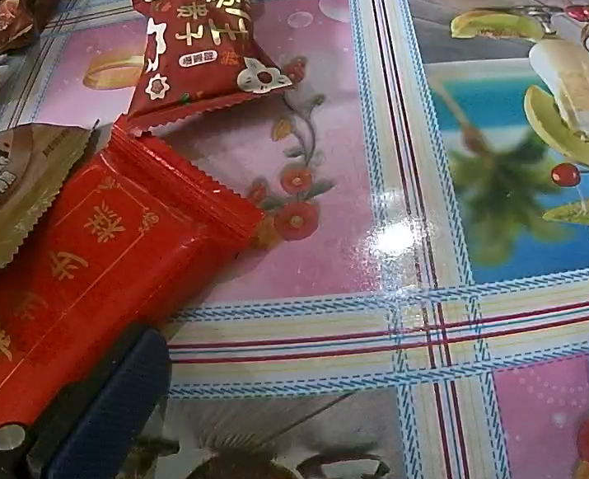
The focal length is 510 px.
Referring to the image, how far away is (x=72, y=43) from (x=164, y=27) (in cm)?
7.0

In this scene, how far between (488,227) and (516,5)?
108 mm

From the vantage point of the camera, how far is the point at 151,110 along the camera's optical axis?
0.15 metres

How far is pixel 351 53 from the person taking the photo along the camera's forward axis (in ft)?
0.55

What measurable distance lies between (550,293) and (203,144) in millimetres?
109

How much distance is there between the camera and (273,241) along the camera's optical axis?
134 mm

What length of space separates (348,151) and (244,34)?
53 mm

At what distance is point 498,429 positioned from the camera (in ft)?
0.33

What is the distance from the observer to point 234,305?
0.414 ft

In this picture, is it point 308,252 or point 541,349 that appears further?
point 308,252

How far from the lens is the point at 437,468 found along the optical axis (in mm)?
99

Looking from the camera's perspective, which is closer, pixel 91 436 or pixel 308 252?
pixel 91 436

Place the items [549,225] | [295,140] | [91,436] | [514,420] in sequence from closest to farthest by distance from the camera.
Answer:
[91,436] < [514,420] < [549,225] < [295,140]

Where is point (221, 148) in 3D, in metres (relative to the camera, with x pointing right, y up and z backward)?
(-0.023, 0.027, -0.153)

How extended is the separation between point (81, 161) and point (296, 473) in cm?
11.5

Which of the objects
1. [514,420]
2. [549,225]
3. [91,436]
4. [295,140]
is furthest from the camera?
[295,140]

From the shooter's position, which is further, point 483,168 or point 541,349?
point 483,168

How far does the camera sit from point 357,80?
160 millimetres

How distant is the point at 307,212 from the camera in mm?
137

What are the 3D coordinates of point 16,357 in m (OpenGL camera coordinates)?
(-0.069, -0.030, -0.109)

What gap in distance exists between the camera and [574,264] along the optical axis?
117 mm

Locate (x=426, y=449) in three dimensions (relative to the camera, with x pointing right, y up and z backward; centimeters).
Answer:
(2.7, -4.6, -10.2)

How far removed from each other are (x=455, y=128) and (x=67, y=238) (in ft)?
0.38
